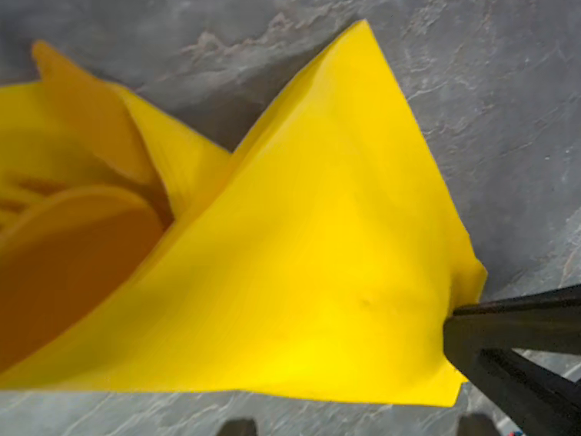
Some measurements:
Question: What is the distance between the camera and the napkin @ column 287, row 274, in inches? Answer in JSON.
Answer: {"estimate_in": 5.9}

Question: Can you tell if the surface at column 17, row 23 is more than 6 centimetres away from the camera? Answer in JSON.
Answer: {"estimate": true}

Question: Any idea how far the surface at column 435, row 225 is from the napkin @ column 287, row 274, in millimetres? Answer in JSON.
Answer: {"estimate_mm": 73}

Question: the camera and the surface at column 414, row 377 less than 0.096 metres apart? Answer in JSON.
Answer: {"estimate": false}

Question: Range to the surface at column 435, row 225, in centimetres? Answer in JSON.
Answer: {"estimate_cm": 19.5}

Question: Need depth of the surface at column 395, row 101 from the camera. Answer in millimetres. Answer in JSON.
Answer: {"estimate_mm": 175}

